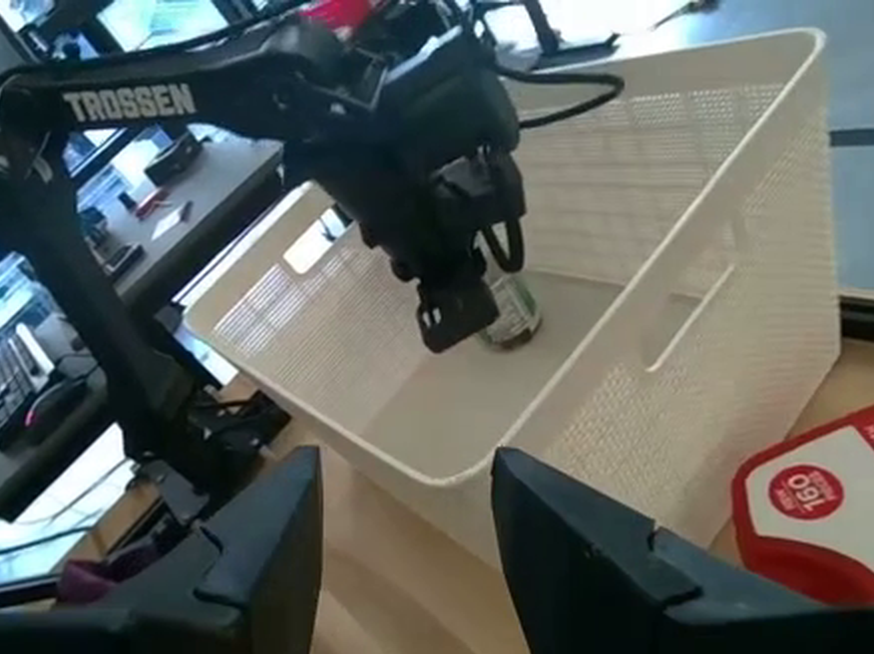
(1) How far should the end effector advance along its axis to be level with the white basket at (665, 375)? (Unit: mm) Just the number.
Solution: 184
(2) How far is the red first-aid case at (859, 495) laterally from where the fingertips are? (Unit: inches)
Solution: right: 8.5
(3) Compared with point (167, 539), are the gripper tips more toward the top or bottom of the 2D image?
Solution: top
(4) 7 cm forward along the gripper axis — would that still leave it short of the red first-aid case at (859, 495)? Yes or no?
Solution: yes
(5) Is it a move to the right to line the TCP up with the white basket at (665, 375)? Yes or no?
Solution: yes
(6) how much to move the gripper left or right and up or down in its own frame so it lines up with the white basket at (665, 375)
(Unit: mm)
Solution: right: 132, down: 59
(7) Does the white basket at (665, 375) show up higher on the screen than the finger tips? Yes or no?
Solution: yes
